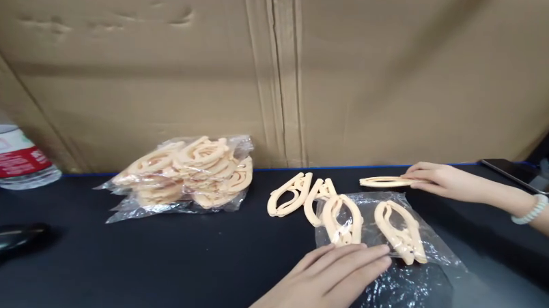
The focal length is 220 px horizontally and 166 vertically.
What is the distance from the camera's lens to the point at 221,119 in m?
0.465

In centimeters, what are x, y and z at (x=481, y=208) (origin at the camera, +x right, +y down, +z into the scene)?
(35.2, 12.8, 29.7)

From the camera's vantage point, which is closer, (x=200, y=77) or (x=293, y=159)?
(x=200, y=77)

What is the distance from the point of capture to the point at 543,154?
397 mm

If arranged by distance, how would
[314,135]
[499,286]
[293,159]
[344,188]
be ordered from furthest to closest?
[293,159] → [314,135] → [344,188] → [499,286]

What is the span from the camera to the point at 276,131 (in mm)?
452

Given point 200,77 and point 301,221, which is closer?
point 301,221

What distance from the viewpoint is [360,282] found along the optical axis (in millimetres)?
182

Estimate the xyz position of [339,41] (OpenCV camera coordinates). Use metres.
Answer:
(0.097, -0.230, 0.316)

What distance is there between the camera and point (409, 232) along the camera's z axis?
0.869 ft

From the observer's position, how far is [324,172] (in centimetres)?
42.9

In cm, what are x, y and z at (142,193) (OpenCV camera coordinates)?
(-18.3, 7.7, 38.6)

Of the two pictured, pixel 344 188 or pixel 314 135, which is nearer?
pixel 344 188

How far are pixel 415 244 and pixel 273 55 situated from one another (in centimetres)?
42.8

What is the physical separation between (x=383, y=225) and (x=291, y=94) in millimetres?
325

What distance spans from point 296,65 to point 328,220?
32.8 cm

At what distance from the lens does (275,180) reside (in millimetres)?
429

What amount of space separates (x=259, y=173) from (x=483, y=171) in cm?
53.6

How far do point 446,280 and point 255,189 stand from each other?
32.1 centimetres

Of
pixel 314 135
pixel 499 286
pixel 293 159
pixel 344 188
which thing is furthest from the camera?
pixel 293 159

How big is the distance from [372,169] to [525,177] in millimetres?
464

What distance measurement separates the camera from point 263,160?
0.501 meters

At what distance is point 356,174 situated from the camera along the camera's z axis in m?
0.412
